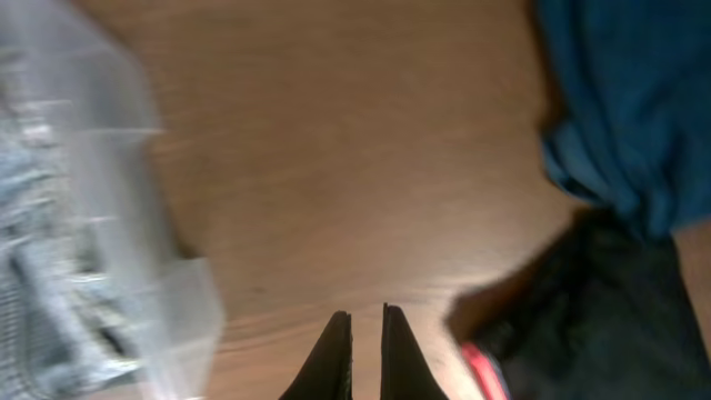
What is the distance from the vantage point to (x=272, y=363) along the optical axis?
30.8 cm

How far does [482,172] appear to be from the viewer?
0.30 meters

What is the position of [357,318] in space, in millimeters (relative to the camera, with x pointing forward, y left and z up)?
(310, -4, -103)

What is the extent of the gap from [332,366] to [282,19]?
27.6 cm

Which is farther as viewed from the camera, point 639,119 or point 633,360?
point 633,360

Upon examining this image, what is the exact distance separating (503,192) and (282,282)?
0.664 ft

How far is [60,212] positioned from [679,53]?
420 mm

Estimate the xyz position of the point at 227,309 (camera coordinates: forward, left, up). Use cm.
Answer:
(30.0, 10.4, -9.2)

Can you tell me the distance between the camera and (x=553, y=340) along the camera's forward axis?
0.29 metres

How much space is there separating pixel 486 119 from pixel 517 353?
7.53 inches

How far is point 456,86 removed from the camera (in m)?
0.29

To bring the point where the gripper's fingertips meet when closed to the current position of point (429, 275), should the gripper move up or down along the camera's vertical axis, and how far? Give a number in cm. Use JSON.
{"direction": "down", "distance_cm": 3.1}

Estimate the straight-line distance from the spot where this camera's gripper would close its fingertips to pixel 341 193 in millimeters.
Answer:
206

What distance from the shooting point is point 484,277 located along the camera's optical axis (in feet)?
1.03

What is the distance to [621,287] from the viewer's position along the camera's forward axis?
0.30m

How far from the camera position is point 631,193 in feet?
0.94

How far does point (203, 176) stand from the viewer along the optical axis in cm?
28.6

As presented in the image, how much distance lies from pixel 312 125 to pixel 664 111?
0.891 ft

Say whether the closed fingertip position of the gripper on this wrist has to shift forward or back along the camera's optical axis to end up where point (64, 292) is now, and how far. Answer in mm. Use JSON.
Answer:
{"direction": "forward", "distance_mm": 103}

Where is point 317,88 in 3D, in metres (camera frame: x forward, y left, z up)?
(0.285, 0.028, 0.088)

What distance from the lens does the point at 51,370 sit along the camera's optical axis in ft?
0.69

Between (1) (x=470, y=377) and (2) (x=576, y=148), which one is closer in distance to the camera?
(2) (x=576, y=148)

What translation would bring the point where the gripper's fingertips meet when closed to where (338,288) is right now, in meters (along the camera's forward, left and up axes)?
(0.211, 0.012, -0.041)

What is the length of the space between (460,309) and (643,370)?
17.1 cm

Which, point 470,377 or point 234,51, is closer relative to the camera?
point 234,51
